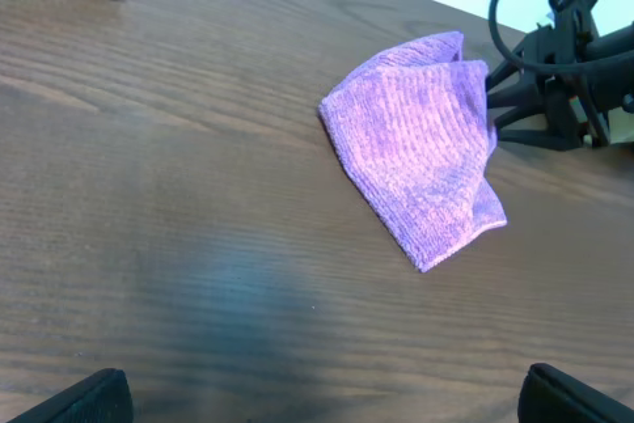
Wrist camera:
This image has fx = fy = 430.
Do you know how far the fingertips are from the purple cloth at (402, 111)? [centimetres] The gap from the gripper tips to the purple cloth at (402, 111) is around 28 cm.
